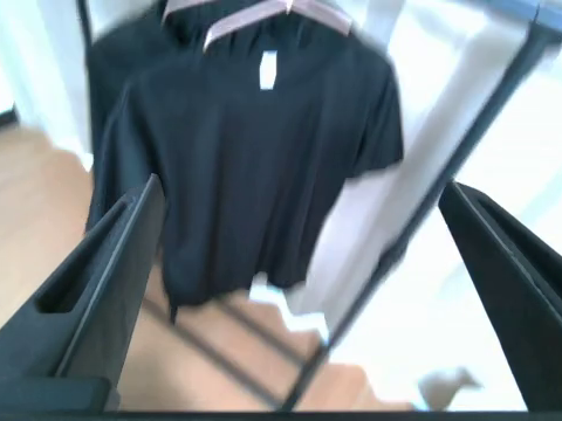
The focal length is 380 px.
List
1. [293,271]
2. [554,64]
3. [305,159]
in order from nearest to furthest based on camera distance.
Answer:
[554,64]
[305,159]
[293,271]

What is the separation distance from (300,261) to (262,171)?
34.9cm

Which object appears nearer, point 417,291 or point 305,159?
point 305,159

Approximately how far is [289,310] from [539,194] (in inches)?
40.53

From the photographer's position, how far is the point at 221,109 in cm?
60.7

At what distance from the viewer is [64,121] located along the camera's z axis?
4.806 feet

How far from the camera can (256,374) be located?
1320 millimetres

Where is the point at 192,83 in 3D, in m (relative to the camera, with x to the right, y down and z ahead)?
(-0.133, -0.191, 0.564)

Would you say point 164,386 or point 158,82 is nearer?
point 158,82

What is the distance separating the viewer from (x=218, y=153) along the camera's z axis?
26.25 inches

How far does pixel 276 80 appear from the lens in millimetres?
598

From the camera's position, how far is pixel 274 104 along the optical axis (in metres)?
0.624

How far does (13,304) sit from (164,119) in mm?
929

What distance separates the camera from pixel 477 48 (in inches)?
22.57

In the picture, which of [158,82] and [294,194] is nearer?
[158,82]

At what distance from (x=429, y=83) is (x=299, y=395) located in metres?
1.034

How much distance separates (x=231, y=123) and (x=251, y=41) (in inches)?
5.26

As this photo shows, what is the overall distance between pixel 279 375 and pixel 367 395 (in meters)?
0.313

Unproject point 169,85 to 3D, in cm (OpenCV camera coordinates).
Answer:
(-16.6, -18.5, 55.5)

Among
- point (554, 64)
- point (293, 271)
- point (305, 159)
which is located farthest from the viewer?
point (293, 271)

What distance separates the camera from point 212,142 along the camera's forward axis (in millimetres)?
641

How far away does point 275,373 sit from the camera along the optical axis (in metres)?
1.341

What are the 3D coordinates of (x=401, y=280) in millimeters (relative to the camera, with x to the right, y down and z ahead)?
(319, 186, 1008)
